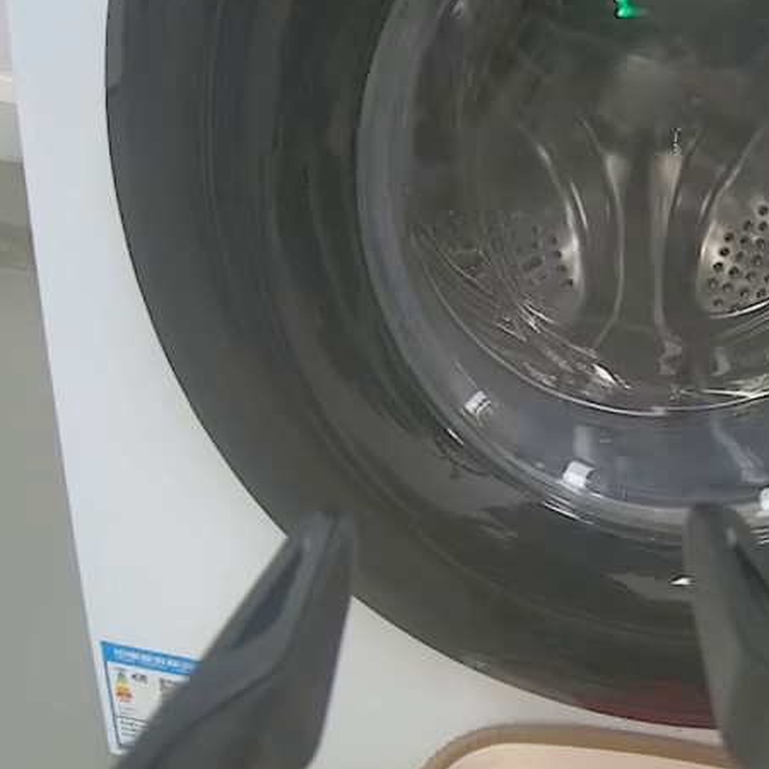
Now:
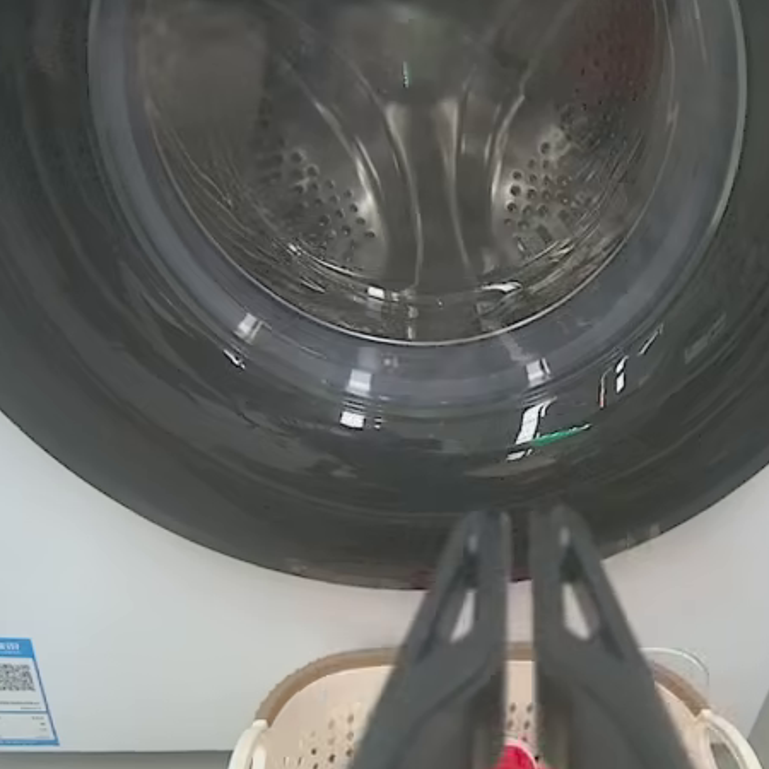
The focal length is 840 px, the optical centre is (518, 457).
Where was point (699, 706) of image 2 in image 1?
out of view
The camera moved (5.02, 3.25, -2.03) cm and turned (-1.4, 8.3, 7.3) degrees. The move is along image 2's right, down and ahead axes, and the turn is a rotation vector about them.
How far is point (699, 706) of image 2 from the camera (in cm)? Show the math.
Same point in image 1: out of view, so can't triangulate
Depth ≈ 57.8 cm
